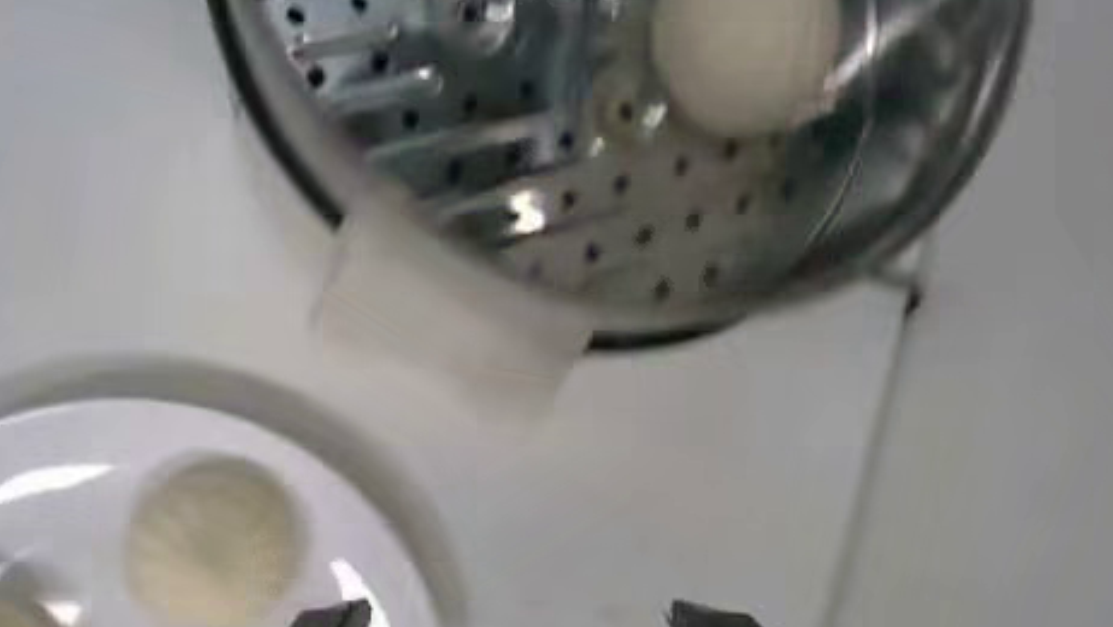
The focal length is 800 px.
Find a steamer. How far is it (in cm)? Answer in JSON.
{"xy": [502, 153], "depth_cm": 31.0}
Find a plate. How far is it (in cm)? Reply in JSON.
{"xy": [22, 444], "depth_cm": 36.9}
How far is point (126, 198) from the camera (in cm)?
40.7
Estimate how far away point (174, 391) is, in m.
0.409
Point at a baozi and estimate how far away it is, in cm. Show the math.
Location: (743, 54)
Edge pixels: (654, 60), (832, 60)
Size in the image = 832 - 654 = 178 px
True size ~ 6.9 cm
Distance = focal length * true size / size in the image = 800 * 6.9 / 178 = 31.0 cm
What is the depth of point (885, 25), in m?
0.328
